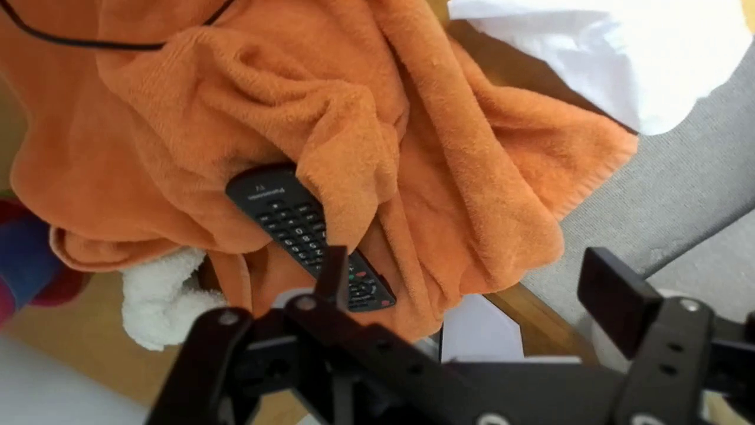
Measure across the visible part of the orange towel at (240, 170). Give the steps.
Real size ≈ 46.5 cm
Edges: (12, 170), (615, 170)
Size in pixels = 615 − 12 = 603 px
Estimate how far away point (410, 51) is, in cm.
26.5
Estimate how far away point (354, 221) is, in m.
0.271
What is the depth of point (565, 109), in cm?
30.8
